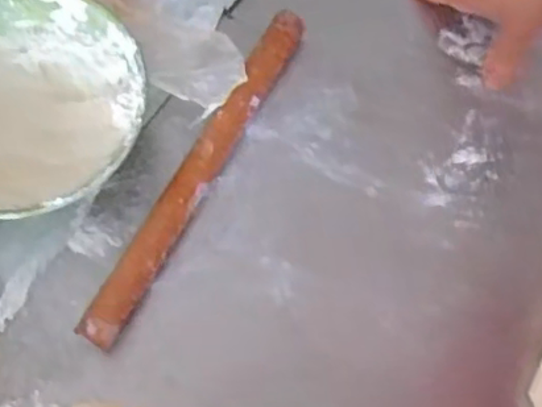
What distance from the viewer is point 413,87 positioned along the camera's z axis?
583 mm

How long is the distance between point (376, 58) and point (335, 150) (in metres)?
0.09

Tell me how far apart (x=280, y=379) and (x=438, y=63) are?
0.891 feet

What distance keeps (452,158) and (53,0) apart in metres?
0.31

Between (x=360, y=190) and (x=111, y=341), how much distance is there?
0.21 m

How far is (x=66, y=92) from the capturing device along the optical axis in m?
0.53

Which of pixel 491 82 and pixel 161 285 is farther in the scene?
pixel 491 82

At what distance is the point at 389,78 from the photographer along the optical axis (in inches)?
23.10

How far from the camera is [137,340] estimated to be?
0.49 metres

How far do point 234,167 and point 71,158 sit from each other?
0.12 meters

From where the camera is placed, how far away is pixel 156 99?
1.830 feet

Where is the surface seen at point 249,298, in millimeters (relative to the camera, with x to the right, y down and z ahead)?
(-14, 64, 513)

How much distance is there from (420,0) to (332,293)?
0.816ft

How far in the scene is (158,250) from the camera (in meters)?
0.50

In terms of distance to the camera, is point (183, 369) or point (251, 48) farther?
point (251, 48)

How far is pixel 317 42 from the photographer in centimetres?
59.0

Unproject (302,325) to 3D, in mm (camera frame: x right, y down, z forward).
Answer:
(21, 82, 511)

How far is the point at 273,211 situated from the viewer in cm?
53.7

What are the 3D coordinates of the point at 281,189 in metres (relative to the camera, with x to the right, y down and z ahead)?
(0.007, -0.011, 0.546)

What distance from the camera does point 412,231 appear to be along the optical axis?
54.1 cm

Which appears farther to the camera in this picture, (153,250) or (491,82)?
(491,82)
